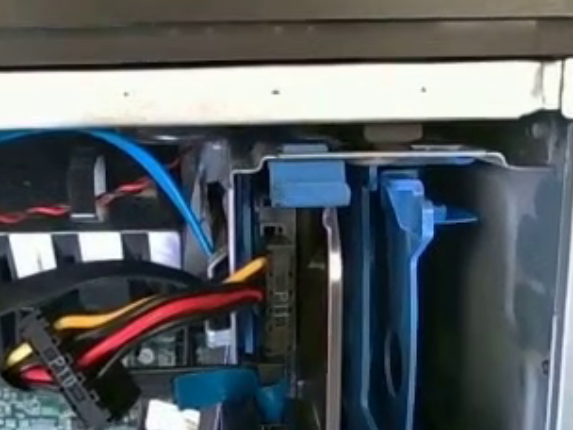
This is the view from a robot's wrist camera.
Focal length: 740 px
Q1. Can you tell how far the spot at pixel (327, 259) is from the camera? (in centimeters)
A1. The camera is 17.0 cm from the spot at pixel (327, 259).

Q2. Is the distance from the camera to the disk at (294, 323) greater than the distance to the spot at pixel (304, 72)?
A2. Yes.

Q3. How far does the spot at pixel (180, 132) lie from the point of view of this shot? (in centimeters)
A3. It's roughly 16.1 cm from the lens.

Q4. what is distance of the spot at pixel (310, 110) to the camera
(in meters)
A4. Roughly 0.143 m.

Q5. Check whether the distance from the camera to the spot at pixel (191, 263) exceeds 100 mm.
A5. Yes.

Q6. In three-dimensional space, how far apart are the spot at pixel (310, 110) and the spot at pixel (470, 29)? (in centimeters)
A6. I get 3.3 cm.

